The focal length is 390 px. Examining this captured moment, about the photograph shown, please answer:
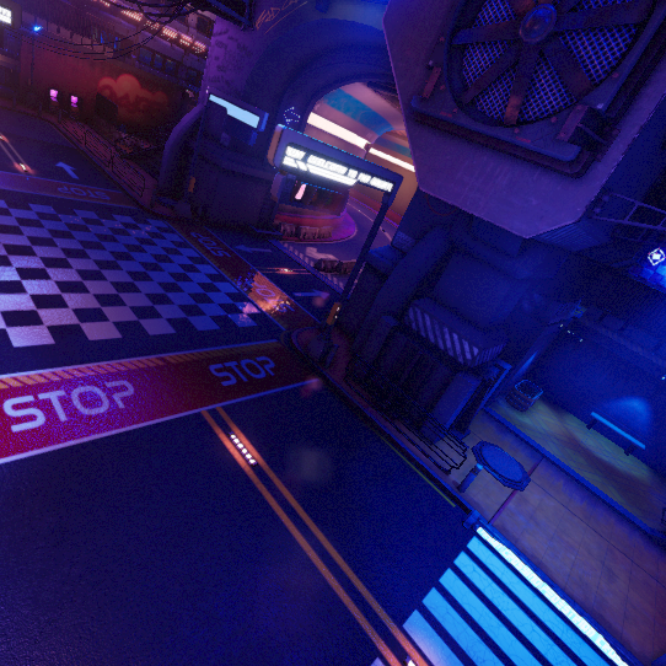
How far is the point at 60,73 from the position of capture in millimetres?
33749

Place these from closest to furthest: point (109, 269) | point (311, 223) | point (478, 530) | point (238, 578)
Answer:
point (238, 578), point (478, 530), point (109, 269), point (311, 223)

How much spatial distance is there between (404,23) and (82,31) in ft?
135

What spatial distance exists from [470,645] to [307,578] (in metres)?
3.67

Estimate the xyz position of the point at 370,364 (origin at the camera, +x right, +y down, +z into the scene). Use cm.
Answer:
(138, 119, 1485)

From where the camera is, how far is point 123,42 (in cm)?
3601

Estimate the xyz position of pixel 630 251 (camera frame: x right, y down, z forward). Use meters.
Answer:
(14.29, -3.91, 19.59)

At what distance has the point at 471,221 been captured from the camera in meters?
12.7

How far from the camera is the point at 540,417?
19.1 metres

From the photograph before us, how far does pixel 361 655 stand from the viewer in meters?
7.20

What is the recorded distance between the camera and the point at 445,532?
10.7 meters

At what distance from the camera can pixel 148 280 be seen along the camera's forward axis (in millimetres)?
15870

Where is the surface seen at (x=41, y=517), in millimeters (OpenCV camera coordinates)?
(-5319, 3370, 6903)

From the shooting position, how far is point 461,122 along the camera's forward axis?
355 inches

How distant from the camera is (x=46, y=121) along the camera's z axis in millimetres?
31640

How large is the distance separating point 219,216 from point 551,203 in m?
21.2

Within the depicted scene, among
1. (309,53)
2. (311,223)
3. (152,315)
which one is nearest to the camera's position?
(152,315)

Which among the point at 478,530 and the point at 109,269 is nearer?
the point at 478,530

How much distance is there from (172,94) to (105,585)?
47.0 m

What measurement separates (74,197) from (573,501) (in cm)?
2646

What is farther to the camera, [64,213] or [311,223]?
[311,223]

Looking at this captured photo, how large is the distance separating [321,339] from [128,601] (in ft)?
33.6
